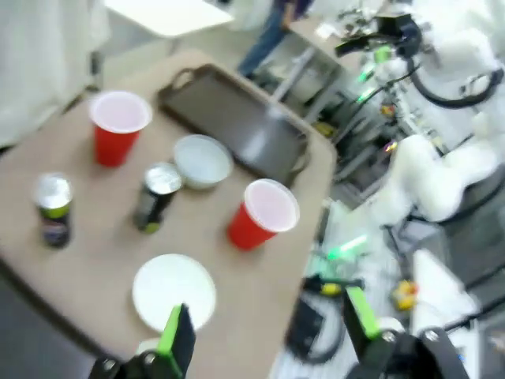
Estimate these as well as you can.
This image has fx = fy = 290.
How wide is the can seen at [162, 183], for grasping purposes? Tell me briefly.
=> Approximately 0.042 m.
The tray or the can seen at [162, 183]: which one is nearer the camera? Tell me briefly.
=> That would be the can.
